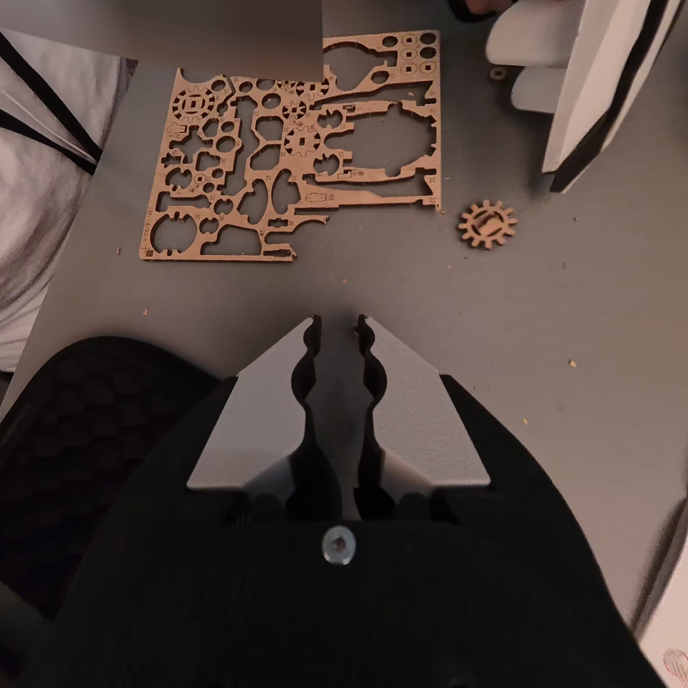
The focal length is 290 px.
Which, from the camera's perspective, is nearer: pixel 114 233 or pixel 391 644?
pixel 391 644

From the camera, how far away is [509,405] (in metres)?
0.148

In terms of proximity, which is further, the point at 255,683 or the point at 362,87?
the point at 362,87

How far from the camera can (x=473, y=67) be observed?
0.187 meters

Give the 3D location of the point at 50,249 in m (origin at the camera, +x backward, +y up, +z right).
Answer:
(-0.194, 0.064, -0.197)

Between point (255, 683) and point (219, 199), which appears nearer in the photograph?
point (255, 683)

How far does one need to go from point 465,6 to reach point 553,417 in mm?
244

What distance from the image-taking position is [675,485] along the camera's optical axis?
0.135m

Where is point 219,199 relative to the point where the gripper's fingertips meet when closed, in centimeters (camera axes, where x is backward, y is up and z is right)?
(-2.7, 7.7, -7.6)

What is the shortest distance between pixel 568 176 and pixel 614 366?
0.100m

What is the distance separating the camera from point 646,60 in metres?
0.132

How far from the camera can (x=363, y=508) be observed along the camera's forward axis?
0.145m

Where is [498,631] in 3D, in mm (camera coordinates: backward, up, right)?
(-41, -41, 22)

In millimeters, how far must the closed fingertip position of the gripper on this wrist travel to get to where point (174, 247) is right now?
118

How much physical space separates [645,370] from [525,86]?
17.0 centimetres

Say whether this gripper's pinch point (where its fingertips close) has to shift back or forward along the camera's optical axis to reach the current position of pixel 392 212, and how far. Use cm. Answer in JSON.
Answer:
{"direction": "forward", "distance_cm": 2.0}

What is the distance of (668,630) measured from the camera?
0.122m

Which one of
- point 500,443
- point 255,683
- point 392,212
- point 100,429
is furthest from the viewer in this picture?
point 392,212

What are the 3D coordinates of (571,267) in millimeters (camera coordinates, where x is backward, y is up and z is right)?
(-159, 42, 125)

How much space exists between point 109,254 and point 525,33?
0.823ft

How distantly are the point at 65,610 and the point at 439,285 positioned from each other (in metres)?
0.171

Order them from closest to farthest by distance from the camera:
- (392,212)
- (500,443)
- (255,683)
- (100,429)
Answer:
(255,683), (500,443), (100,429), (392,212)

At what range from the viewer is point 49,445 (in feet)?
0.469

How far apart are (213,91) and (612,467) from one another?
32.4cm

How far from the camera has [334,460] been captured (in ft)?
0.493

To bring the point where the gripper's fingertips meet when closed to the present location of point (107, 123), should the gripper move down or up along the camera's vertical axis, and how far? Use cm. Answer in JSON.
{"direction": "up", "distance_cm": 14.4}

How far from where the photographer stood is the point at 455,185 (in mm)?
173
